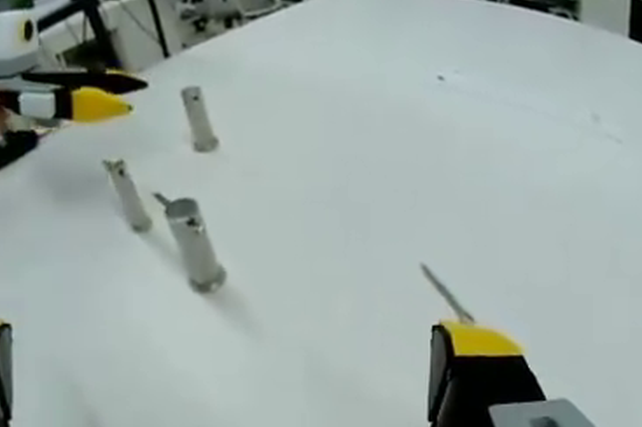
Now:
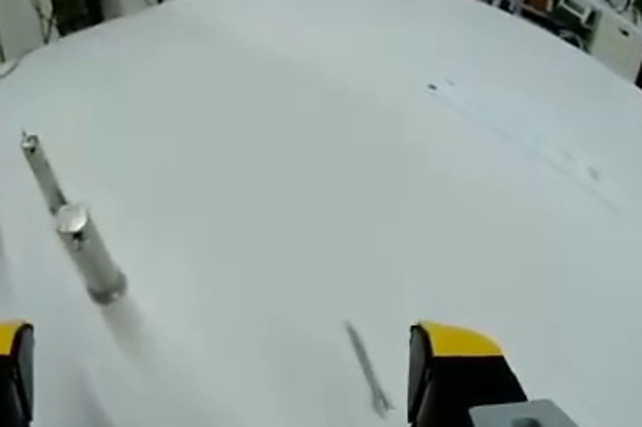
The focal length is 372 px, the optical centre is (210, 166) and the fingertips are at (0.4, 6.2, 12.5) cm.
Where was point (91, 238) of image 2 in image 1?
[202, 228]
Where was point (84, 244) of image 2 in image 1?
[199, 230]
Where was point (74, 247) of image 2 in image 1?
[190, 233]
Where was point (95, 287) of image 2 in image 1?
[197, 279]
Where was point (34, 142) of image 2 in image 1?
[121, 165]
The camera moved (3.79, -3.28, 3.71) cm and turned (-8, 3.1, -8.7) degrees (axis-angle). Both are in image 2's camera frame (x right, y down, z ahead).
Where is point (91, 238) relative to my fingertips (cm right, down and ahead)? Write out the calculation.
In image 1: (202, 228)
Lens distortion: small
Without the rotation = (202, 228) rotated by (8, -3.1, 8.7) degrees = (177, 172)
Shift in x = 177 − 91 = 86 px
Pixels from centre = 177 − 210 = -33 px
Depth = (focal length × move right − pixels from centre × move ahead) / shift = (372 × 3.79 − (-33) × 3.71) / 86 = (1409.88 − (-122.43)) / 86 = 1532.31 / 86 = 17.8 cm
Right of the camera ≈ -5.9 cm
Down from the camera ≈ 3.7 cm
Offset = (right, down, depth) − fingertips = (-5.9, 3.7, 17.8) − (0.4, 6.2, 12.5) = (-6.3, -2.5, 5.3) cm
Is that point where the fingertips would close? no
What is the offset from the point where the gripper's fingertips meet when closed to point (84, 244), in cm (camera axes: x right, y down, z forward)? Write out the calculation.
In image 1: (199, 230)
Lens distortion: small
Without the rotation = (199, 230) rotated by (8, -3.1, 8.7) degrees = (174, 174)
Shift in x = 174 − 84 = 90 px
Pixels from centre = 174 − 210 = -36 px
Depth = (focal length × move right − pixels from centre × move ahead) / shift = (372 × 3.79 − (-36) × 3.71) / 90 = (1409.88 − (-133.56)) / 90 = 1543.44 / 90 = 17.1 cm
Right of the camera ≈ -6.1 cm
Down from the camera ≈ 3.8 cm
Offset = (right, down, depth) − fingertips = (-6.1, 3.8, 17.1) − (0.4, 6.2, 12.5) = (-6.5, -2.4, 4.6) cm
Is that point where the fingertips would close? no
